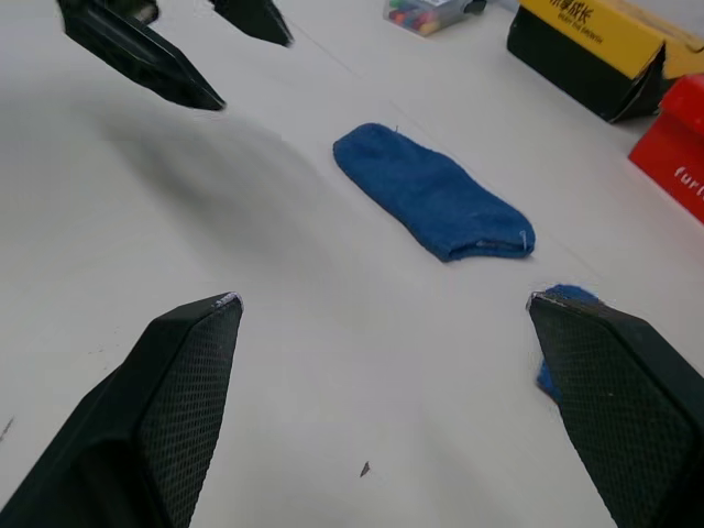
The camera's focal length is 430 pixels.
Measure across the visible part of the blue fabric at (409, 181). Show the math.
True size ≈ 16.3 cm
Endpoints: (348, 134), (507, 257)
Apparent size = √((507 - 348)² + (257 - 134)²) = 201 px
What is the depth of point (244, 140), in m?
0.336
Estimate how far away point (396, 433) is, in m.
0.205
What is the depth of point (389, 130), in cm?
37.6
